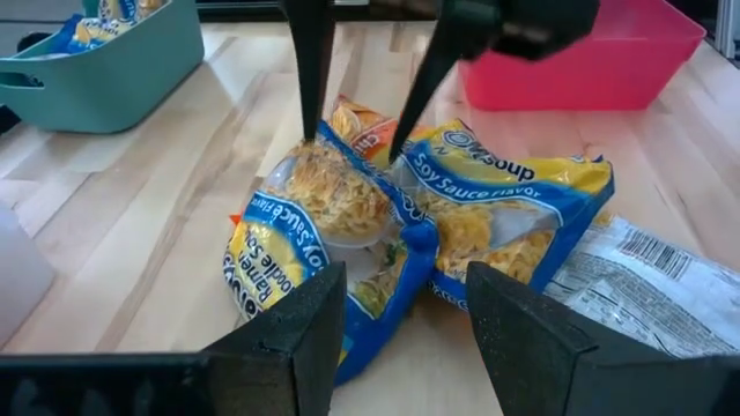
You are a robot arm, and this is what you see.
Q: Distance of the surface at (392, 198) from the lens? Use cm.
A: Maybe 19cm.
Q: the surface at (161, 270) further from lens than the surface at (578, 128)
A: No
Q: Find the distance between the surface at (392, 198) and the surface at (30, 164). Use cm.
A: Roughly 34cm.
Q: What's the camera depth reading for the surface at (238, 244)? Use cm.
A: Looks like 21cm.
Q: Please determine whether the surface at (569, 179) is closer to the camera than the surface at (30, 164).
A: Yes
Q: How far does the surface at (152, 230) lie from the point of view of this shot? Use cm.
A: I'd say 27cm.
Q: Distance from the surface at (569, 179) to the surface at (578, 128)? Use cm.
A: Roughly 17cm.
Q: What is the distance between the surface at (161, 270) and the surface at (152, 230), measured point to point? Use cm.
A: Roughly 4cm.
